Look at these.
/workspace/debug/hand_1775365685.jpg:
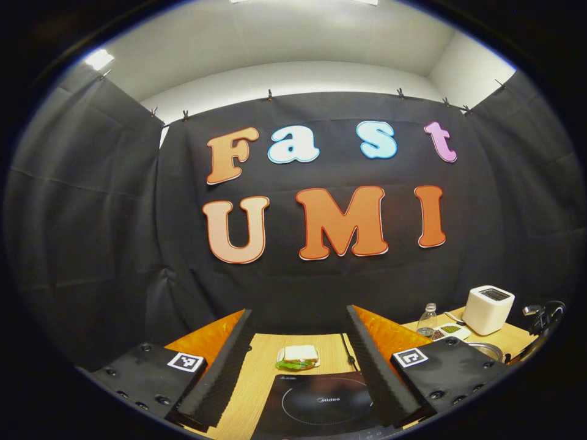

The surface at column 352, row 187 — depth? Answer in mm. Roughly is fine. 649 mm.
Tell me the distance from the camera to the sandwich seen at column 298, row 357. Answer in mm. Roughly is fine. 423 mm.
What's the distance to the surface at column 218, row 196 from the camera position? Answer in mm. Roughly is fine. 727 mm.
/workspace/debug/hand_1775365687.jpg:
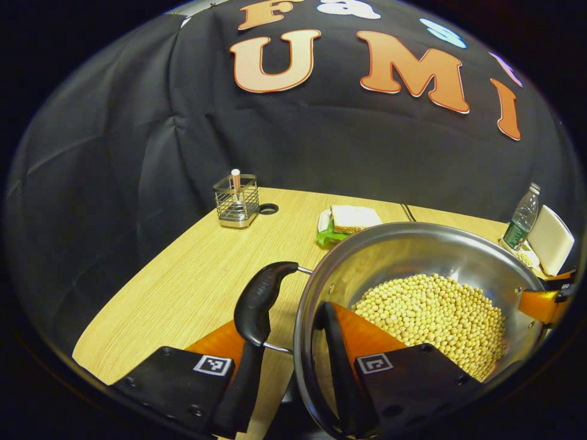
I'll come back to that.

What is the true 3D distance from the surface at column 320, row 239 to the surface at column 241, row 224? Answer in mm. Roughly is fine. 158 mm.
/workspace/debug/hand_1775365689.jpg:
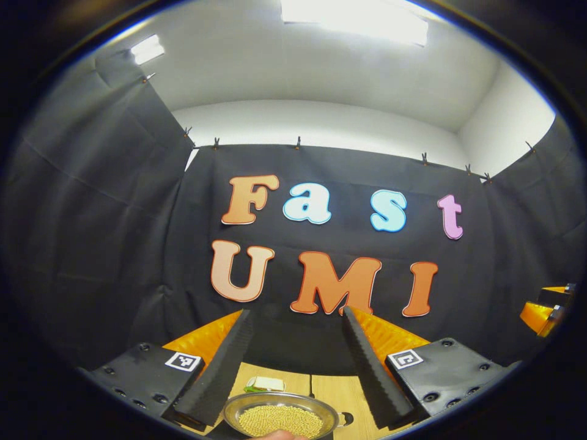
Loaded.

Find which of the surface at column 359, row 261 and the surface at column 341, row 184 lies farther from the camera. The surface at column 341, row 184.
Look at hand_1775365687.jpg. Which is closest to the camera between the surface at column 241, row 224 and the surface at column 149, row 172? The surface at column 241, row 224.
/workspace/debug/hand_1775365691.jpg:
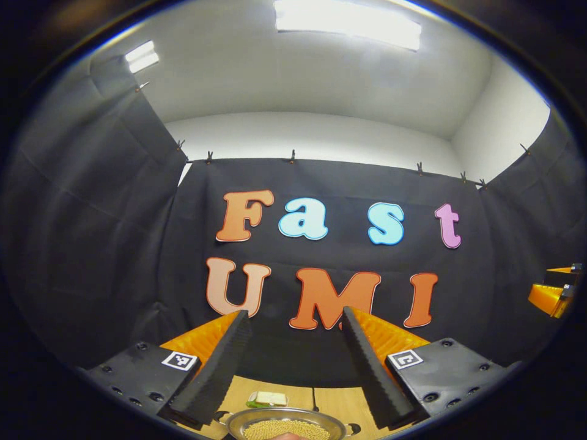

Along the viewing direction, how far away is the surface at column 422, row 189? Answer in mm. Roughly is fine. 790 mm.
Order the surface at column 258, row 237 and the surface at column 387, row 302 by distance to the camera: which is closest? The surface at column 387, row 302.
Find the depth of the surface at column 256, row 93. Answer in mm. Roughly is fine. 1854 mm.
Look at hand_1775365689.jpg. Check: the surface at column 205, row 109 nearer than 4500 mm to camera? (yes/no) Yes.
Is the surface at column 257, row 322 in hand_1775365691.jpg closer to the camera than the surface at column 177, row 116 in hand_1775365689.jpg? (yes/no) Yes.
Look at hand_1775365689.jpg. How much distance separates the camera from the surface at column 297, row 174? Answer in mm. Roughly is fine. 876 mm.
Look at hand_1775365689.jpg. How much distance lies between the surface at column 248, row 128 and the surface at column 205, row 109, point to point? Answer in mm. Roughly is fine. 1041 mm.
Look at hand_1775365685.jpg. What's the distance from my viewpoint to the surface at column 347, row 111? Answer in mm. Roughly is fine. 707 mm.
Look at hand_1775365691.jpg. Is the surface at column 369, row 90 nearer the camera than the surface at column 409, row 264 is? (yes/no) No.
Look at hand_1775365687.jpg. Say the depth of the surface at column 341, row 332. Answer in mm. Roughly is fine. 91 mm.
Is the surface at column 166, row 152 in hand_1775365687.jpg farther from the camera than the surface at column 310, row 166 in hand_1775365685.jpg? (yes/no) No.
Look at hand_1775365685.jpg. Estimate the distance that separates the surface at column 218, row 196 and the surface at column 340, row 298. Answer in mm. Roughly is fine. 649 mm.
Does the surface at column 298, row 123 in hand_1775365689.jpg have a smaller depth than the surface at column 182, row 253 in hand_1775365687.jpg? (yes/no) No.
